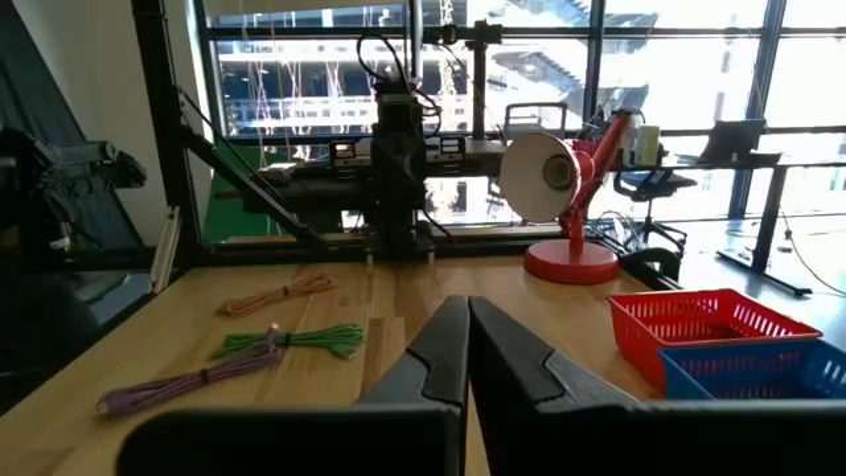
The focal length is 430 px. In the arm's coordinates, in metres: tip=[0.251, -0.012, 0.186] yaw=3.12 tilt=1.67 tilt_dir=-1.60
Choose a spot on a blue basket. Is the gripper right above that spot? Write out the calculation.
Blue basket: at (795, 369)
Spot straight below the gripper: below the picture
Offset right in the picture ~ 0.311 m
Offset up in the picture ~ 0.235 m
Picture right, in the arm's axes = (cos(yaw), sin(yaw)) = (cos(3.12), sin(3.12)) = (-1.000, 0.022)
Picture up, in the arm's axes = (-sin(yaw), cos(yaw)) = (-0.022, -1.000)
Move = offset right * picture right + offset up * picture up = 0.311 * (-1.000, 0.022) + 0.235 * (-0.022, -1.000) = (-0.316, -0.228) m
New position = tip + move = (0.251, -0.012) + (-0.316, -0.228) = (-0.065, -0.240) m
Length of the move = sqrt((-0.316)**2 + (-0.228)**2) = 0.390 m
Lined up (within 0.02 m)? 0.390 >= 0.02, so no
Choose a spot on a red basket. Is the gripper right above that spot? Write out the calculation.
Red basket: at (670, 319)
Spot straight below the gripper: below the picture
Offset right in the picture ~ 0.253 m
Offset up in the picture ~ 0.335 m
Picture right, in the arm's axes = (cos(yaw), sin(yaw)) = (cos(3.12), sin(3.12)) = (-1.000, 0.022)
Picture up, in the arm's axes = (-sin(yaw), cos(yaw)) = (-0.022, -1.000)
Move = offset right * picture right + offset up * picture up = 0.253 * (-1.000, 0.022) + 0.335 * (-0.022, -1.000) = (-0.260, -0.329) m
New position = tip + move = (0.251, -0.012) + (-0.260, -0.329) = (-0.009, -0.341) m
Length of the move = sqrt((-0.260)**2 + (-0.329)**2) = 0.419 m
Lined up (within 0.02 m)? 0.419 >= 0.02, so no
